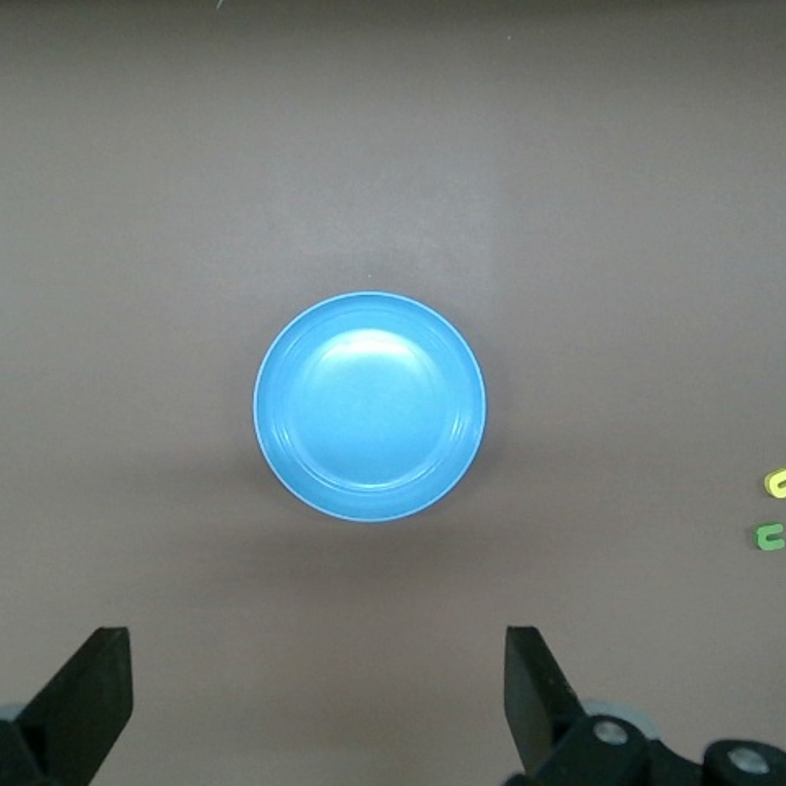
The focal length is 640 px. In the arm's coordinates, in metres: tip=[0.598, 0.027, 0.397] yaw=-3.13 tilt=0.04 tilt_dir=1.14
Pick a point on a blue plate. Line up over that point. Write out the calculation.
Blue plate: pixel (367, 393)
Spot straight below the gripper: (357, 412)
Gap right in the picture ≈ 0.009 m
Gap up in the picture ≈ 0.017 m
Picture right, in the arm's axes = (cos(yaw), sin(yaw)) = (cos(-3.13), sin(-3.13)) = (-1.000, -0.012)
Picture up, in the arm's axes = (-sin(yaw), cos(yaw)) = (0.012, -1.000)
Move = gap right × picture right + gap up × picture up = 0.009 × (-1.000, -0.012) + 0.017 × (0.012, -1.000) = (-0.009, -0.017) m
New position = tip + move = (0.598, 0.027) + (-0.009, -0.017) = (0.589, 0.010) m
Length of the move = √((-0.009)² + (-0.017)²) = 0.019 m
Lined up before the move (within 0.02 m)? 0.019 < 0.02, so yes
